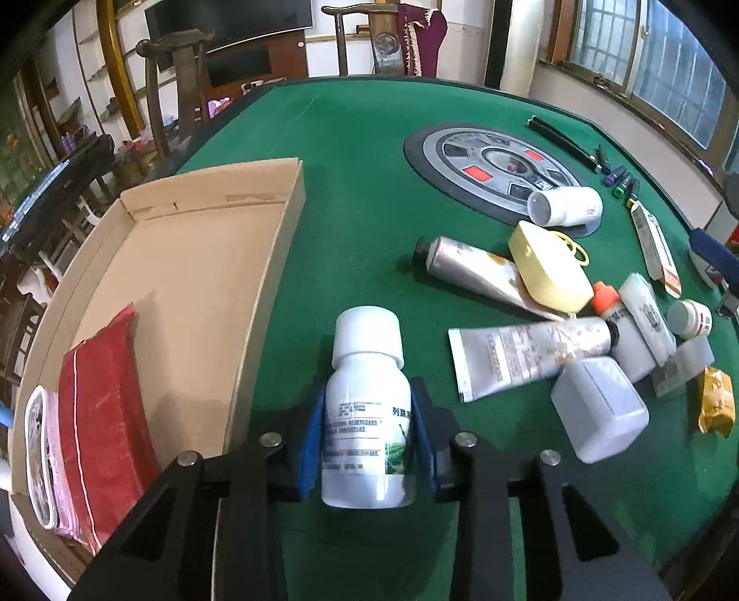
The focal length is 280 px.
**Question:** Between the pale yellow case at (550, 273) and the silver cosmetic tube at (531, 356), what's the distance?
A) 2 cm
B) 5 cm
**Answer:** B

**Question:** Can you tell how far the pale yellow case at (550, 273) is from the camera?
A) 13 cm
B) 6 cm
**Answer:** A

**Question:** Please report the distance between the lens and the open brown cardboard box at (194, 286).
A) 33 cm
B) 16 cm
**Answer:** B

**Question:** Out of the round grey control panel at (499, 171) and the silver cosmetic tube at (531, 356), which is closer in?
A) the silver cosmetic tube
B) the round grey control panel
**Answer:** A

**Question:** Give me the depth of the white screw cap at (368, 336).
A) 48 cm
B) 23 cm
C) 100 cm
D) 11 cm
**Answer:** D

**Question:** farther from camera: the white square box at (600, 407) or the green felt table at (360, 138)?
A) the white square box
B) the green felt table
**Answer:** B

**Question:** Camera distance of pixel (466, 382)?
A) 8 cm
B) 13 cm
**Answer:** B

